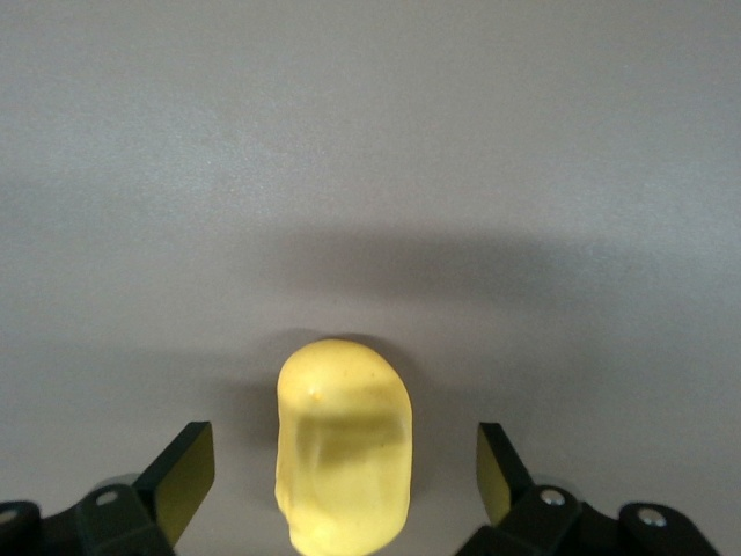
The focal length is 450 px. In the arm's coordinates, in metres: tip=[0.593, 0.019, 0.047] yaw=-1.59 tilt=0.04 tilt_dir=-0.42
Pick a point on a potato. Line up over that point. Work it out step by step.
Potato: pixel (344, 447)
Spot straight below the gripper: (345, 452)
Error right in the image ≈ 0.001 m
Error up in the image ≈ 0.007 m
Image right, in the arm's axes = (cos(yaw), sin(yaw)) = (cos(-1.59), sin(-1.59)) = (-0.019, -1.000)
Image up, in the arm's axes = (-sin(yaw), cos(yaw)) = (1.000, -0.019)
Move = error right · image right + error up · image up = 0.001 · (-0.019, -1.000) + 0.007 · (1.000, -0.019) = (0.007, -0.001) m
New position = tip + move = (0.593, 0.019) + (0.007, -0.001) = (0.600, 0.018) m
Length of the move = √(0.007² + (-0.001)²) = 0.007 m
Lined up already (within 0.02 m)? 0.007 < 0.02, so yes
